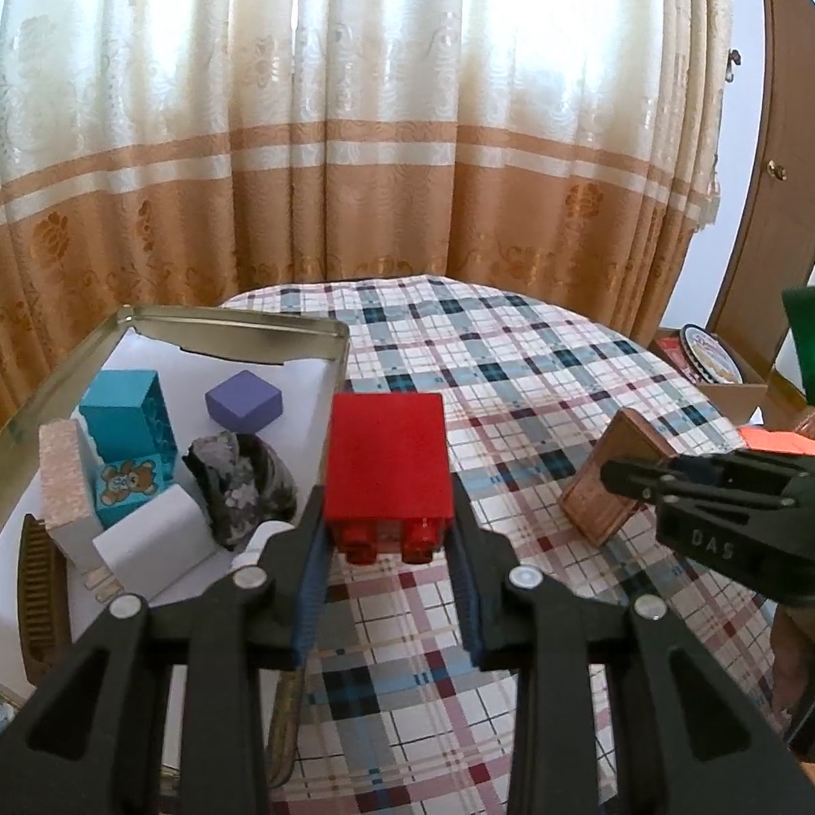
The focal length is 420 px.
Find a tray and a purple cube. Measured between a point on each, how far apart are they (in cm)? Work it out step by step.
Tray: pixel (236, 329), depth: about 30.8 cm
Purple cube: pixel (244, 397), depth: about 26.0 cm
Difference across the image: about 5.8 cm
Depth difference = 30.8 - 26.0 = 4.8 cm
Distance = sqrt(difference across the image^2 + depth difference^2) = sqrt(5.8^2 + 4.8^2) = 7.5 cm
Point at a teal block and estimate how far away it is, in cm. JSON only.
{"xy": [129, 421], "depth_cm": 18.4}
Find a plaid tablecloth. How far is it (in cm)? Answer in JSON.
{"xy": [510, 391], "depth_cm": 33.1}
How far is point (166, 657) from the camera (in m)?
0.062
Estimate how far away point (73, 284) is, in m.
0.540
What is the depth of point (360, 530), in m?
0.097
